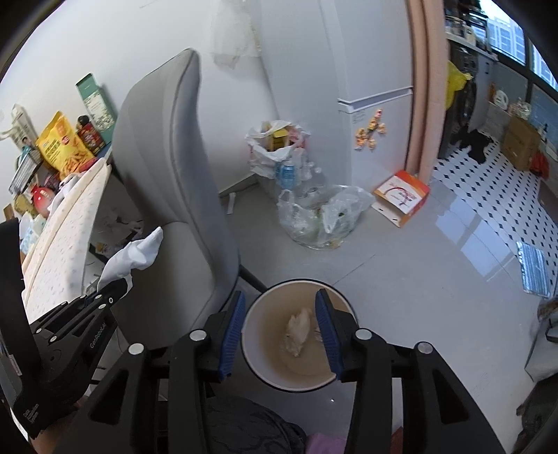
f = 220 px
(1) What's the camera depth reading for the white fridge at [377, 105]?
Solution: 62.3 cm
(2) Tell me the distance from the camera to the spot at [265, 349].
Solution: 50.7 cm
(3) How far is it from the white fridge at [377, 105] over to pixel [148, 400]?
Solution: 90.1 cm
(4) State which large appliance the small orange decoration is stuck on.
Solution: the fridge
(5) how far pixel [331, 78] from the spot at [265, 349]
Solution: 84.6 cm
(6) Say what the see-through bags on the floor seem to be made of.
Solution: thin plastic
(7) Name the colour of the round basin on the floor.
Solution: beige
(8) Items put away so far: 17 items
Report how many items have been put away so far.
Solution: 17 items
